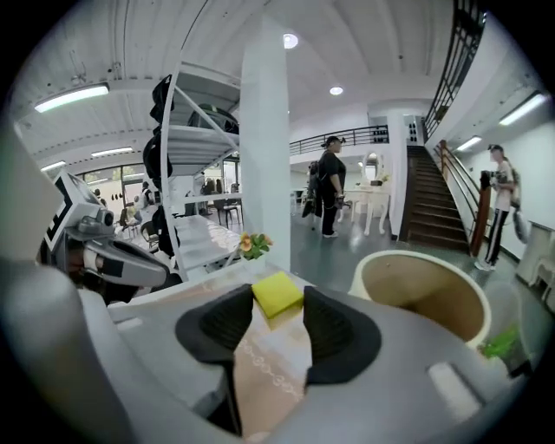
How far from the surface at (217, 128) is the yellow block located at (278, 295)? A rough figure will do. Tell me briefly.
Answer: About 92 cm apart.
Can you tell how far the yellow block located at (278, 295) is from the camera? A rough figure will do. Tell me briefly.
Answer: The depth is 9 cm.
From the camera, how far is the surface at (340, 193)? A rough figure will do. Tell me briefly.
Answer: Approximately 165 cm.
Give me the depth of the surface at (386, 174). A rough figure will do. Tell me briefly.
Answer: Maybe 176 cm.
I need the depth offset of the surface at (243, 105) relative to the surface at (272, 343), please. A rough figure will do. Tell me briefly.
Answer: My estimate is 44 cm.
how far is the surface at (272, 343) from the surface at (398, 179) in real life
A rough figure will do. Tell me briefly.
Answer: 262 cm or so.
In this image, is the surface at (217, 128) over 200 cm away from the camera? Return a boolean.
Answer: False
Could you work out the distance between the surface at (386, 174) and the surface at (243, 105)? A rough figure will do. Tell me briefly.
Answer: It's about 232 cm.
